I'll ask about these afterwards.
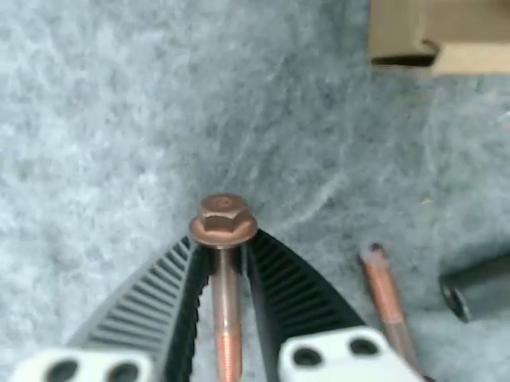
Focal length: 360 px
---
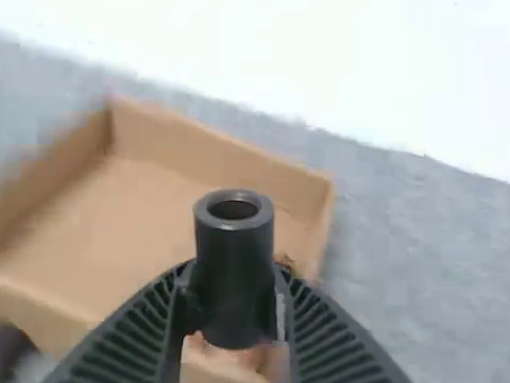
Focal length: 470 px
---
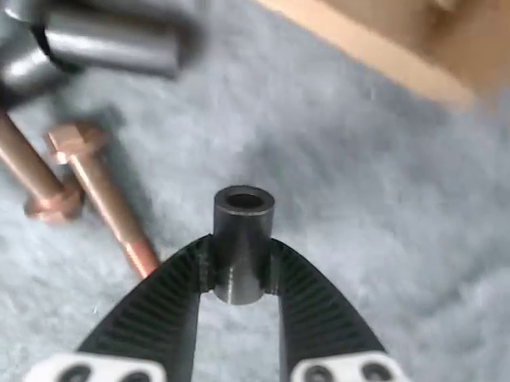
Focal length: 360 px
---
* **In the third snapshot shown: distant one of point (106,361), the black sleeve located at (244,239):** The black sleeve located at (244,239)
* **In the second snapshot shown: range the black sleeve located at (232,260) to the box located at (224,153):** 20.4 centimetres
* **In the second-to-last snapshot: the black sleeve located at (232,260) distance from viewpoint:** 10.5 centimetres
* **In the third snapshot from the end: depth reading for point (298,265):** 10.4 centimetres
